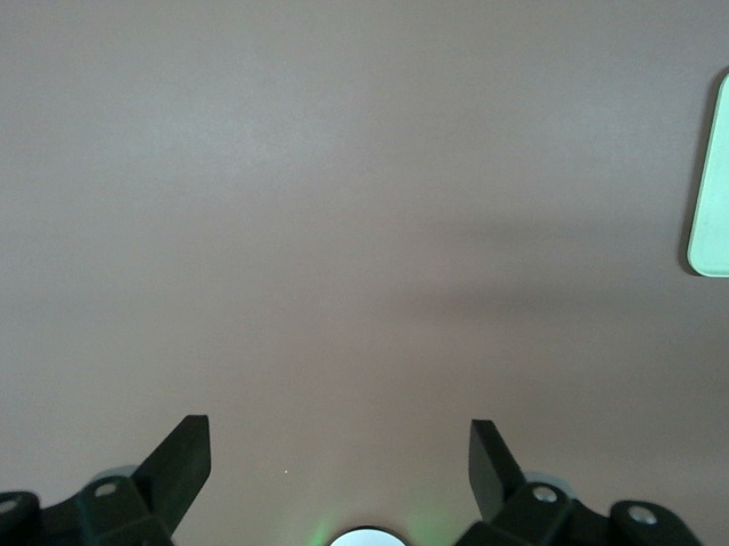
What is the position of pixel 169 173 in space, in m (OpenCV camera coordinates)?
(-0.263, -0.138, 0.581)

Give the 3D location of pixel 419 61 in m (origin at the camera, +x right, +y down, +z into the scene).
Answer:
(0.064, -0.267, 0.543)

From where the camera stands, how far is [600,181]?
568 mm

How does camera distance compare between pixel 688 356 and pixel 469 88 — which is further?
pixel 688 356

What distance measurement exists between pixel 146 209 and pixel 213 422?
1.061 feet

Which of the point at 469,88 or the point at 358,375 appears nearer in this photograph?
the point at 469,88

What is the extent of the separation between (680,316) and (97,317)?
2.689ft

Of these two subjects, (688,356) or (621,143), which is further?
(688,356)

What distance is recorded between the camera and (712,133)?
54.7 cm

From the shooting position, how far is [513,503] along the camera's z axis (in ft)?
0.355

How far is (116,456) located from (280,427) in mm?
264

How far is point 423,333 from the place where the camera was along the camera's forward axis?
0.619 metres

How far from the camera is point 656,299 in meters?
0.600

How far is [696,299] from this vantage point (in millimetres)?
598

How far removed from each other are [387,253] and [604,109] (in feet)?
1.071

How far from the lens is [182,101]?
0.560 meters

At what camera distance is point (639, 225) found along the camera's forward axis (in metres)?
0.579

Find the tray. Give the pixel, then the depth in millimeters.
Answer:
(712, 181), 560 millimeters
